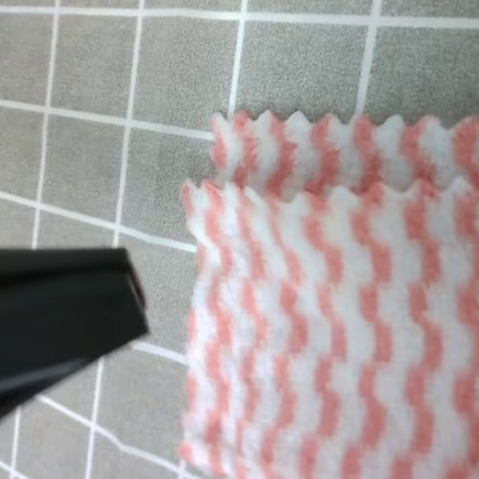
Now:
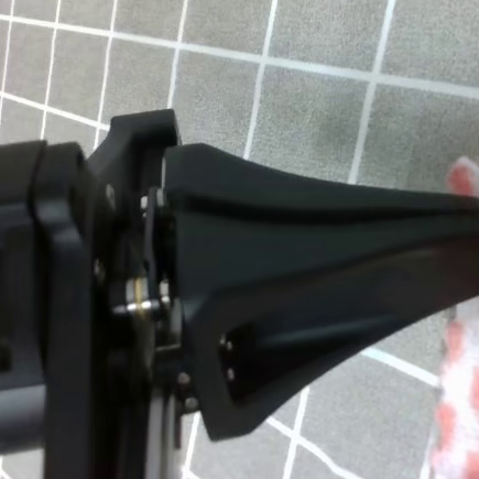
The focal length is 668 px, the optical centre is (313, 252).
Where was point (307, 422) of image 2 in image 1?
[101, 411]
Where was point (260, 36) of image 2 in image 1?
[43, 91]
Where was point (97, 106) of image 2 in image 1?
out of view
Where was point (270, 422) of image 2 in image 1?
[74, 417]
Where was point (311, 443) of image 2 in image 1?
[104, 429]
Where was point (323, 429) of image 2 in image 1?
[112, 416]
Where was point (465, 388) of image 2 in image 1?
[204, 363]
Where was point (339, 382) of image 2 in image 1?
[121, 374]
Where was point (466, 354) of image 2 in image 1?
[198, 334]
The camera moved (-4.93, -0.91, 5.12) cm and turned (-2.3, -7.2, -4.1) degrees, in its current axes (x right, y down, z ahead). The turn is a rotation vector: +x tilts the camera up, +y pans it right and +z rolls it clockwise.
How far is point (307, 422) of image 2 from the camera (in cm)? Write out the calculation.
Match in image 1: (101, 411)
Lens distortion: small
With the camera's turn undone = (101, 411) rotated by (2.3, 7.2, 4.1) degrees = (182, 366)
Disparity in x = 182 - 307 = -125 px
Pixels from centre = 182 - 313 = -131 px
Depth = (focal length · move right - pixels from centre · move ahead) / disparity = (668 · (-4.93) - (-131) · 5.12) / (-125) = (-3293.24 - (-670.72)) / (-125) = -2622.52 / (-125) = 21.0 cm
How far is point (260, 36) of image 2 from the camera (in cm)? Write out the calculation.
Match in image 1: (43, 91)
Lens distortion: small
With the camera's turn undone = (43, 91) rotated by (2.3, 7.2, 4.1) degrees = (147, 54)
Disparity in x = 147 - 260 = -113 px
Pixels from centre = 147 - 313 = -166 px
Depth = (focal length · move right - pixels from centre · move ahead) / disparity = (668 · (-4.93) - (-166) · 5.12) / (-113) = (-3293.24 - (-849.92)) / (-113) = -2443.32 / (-113) = 21.6 cm
